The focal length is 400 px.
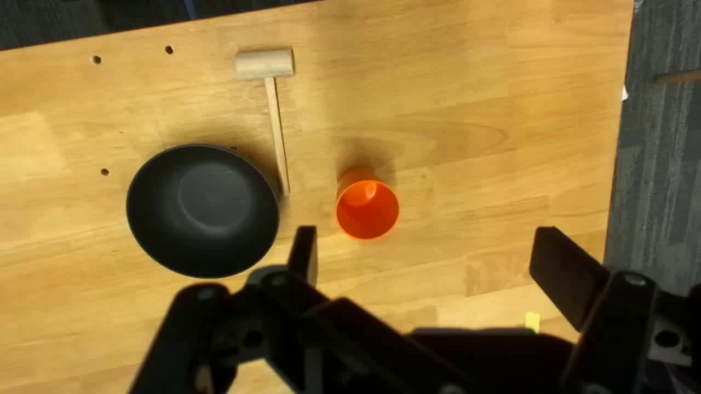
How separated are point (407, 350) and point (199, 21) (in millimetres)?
478

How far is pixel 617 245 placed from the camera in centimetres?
158.5

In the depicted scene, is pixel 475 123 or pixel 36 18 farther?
pixel 36 18

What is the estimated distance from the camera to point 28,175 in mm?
497

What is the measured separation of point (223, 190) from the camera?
52.8 cm

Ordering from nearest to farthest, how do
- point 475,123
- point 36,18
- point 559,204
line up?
1. point 475,123
2. point 559,204
3. point 36,18

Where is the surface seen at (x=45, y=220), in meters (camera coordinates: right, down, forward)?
(-0.398, 0.028, 0.520)

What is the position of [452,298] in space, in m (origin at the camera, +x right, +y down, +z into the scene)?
(0.158, 0.158, 0.635)

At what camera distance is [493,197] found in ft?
1.890

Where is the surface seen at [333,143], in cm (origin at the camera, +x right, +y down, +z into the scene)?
(-2.5, -7.2, 52.2)

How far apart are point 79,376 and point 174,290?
0.722 ft

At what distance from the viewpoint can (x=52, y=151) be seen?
489 mm

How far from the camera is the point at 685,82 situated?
1365 mm

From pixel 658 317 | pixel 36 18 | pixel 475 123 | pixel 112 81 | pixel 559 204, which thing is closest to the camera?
pixel 658 317

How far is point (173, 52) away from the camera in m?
0.462

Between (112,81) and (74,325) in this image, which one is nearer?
(112,81)

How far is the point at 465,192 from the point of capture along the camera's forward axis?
1.863 ft

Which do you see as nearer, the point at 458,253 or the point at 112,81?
the point at 112,81

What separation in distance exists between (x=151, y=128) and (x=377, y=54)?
28.9cm

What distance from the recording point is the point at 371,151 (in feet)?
1.744

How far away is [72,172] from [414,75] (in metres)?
0.444

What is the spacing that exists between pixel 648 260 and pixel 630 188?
1.171 ft

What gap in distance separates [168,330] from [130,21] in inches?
51.98
